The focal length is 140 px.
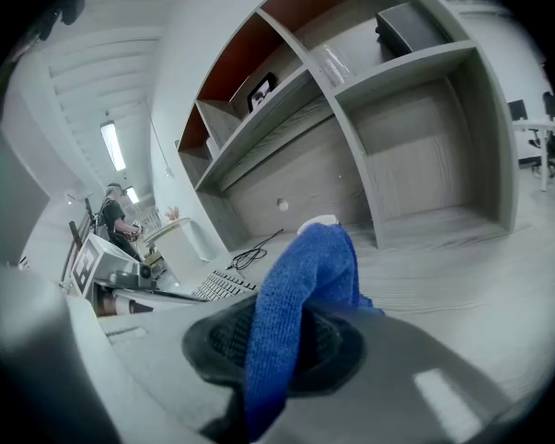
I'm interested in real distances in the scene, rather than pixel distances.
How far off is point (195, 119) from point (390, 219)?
70.4 cm

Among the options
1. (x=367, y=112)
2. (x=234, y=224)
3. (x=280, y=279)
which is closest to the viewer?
(x=280, y=279)

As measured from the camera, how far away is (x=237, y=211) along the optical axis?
685mm

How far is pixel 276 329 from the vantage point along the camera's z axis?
6.9cm

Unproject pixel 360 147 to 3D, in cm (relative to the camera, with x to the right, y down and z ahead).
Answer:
(13.7, -12.3, 19.4)

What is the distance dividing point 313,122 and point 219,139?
26.8 centimetres

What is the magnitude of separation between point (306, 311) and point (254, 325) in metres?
0.034

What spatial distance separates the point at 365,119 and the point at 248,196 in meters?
0.491

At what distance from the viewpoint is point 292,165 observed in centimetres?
40.6

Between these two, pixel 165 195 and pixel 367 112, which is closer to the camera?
pixel 367 112

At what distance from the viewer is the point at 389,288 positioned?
149mm

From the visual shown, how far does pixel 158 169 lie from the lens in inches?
65.71

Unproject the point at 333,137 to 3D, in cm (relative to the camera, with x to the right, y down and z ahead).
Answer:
(13.8, -20.8, 29.8)

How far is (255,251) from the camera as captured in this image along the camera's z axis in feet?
1.635

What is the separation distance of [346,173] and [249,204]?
0.417 metres

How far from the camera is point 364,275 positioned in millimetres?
192

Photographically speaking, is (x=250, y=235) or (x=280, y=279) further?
(x=250, y=235)

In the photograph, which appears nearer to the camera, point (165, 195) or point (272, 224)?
point (272, 224)

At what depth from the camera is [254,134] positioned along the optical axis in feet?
1.095

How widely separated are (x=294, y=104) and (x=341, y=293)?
0.359 metres

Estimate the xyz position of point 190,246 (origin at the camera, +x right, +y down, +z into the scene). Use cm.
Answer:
(-81.8, 23.0, 118.0)

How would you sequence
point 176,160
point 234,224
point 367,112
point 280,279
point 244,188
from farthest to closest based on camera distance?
1. point 176,160
2. point 234,224
3. point 244,188
4. point 367,112
5. point 280,279

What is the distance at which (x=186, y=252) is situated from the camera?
3.723 feet
